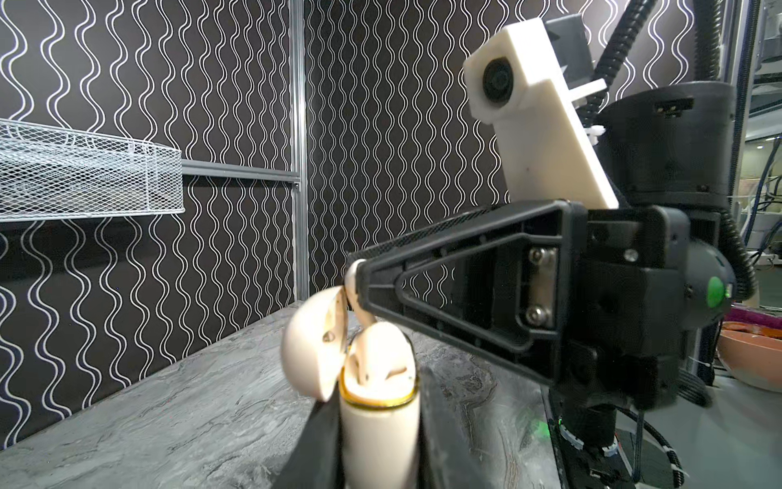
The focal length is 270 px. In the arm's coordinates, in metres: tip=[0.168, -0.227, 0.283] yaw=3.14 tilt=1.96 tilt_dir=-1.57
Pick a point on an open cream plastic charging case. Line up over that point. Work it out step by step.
Open cream plastic charging case: pixel (379, 449)
Spot straight below the gripper: (382, 386)
Offset right in the image ≈ -0.001 m
Offset up in the image ≈ -0.029 m
Image right, in the arm's axes = (cos(yaw), sin(yaw)) = (cos(3.14), sin(3.14)) = (-1.000, 0.002)
Image up, in the arm's axes = (-sin(yaw), cos(yaw)) = (-0.002, -1.000)
Move = offset right × image right + offset up × image up = -0.001 × (-1.000, 0.002) + (-0.029) × (-0.002, -1.000) = (0.001, 0.029) m
Goal = tip + move = (0.168, -0.227) + (0.001, 0.029) = (0.169, -0.198) m
Length of the move = √(0.001² + 0.029²) = 0.029 m
Lined up already (within 0.02 m)? 0.029 ≥ 0.02, so no
